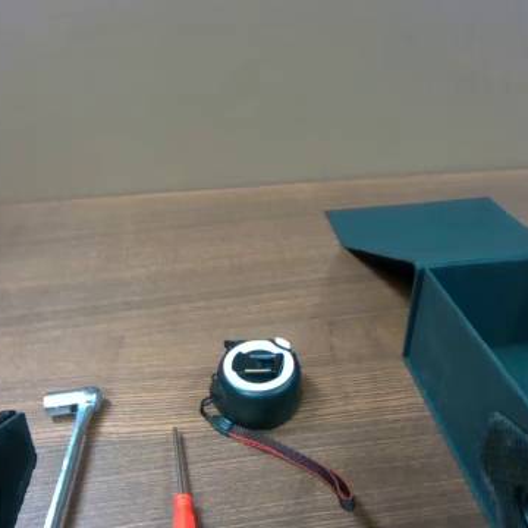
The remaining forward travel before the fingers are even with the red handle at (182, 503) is 4 inches.
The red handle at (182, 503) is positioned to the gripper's left.
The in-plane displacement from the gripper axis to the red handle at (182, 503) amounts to 2 inches to the left and 6 inches down.
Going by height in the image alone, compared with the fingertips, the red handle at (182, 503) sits lower.
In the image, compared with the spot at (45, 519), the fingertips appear higher.
